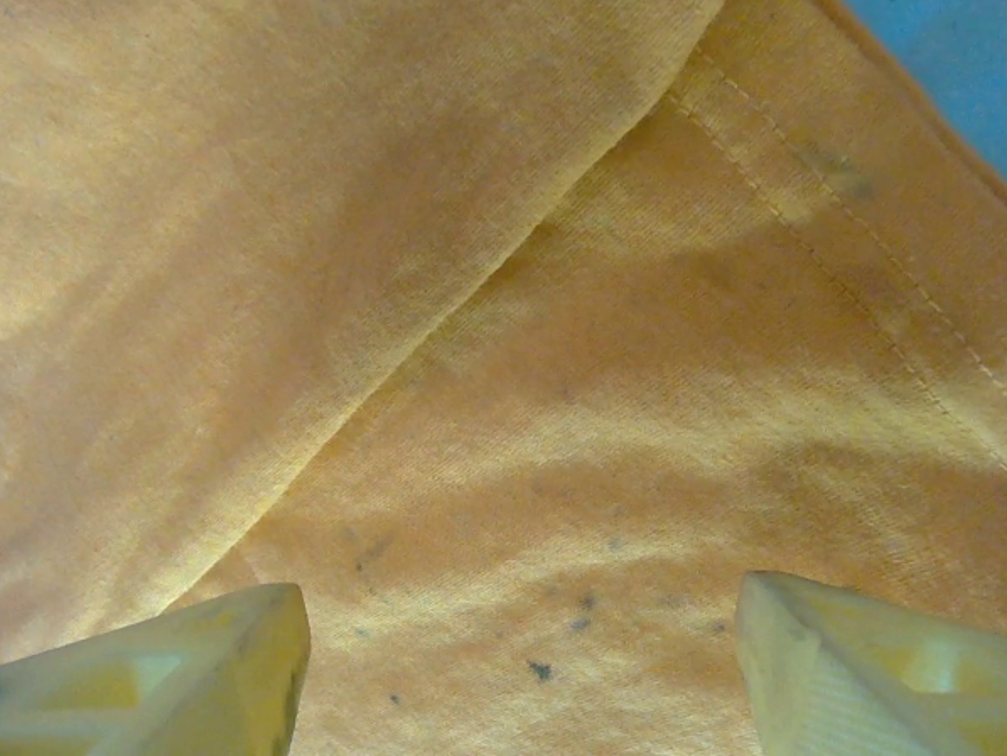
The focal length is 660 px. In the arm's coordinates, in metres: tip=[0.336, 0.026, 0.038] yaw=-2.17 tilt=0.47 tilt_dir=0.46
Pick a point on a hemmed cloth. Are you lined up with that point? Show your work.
Hemmed cloth: pixel (640, 368)
Where the gripper would land: (582, 526)
Error right in the picture ≈ 0.010 m
Error up in the picture ≈ 0.030 m
Picture right, in the arm's axes = (cos(yaw), sin(yaw)) = (cos(-2.17), sin(-2.17)) = (-0.564, -0.826)
Picture up, in the arm's axes = (-sin(yaw), cos(yaw)) = (0.826, -0.564)
Move = error right × picture right + error up × picture up = 0.010 × (-0.564, -0.826) + 0.030 × (0.826, -0.564) = (0.019, -0.025) m
New position = tip + move = (0.336, 0.026) + (0.019, -0.025) = (0.355, 0.001) m
Distance to move = √(0.019² + (-0.025)²) = 0.031 m
Lined up (within 0.02 m)? 0.031 ≥ 0.02, so no
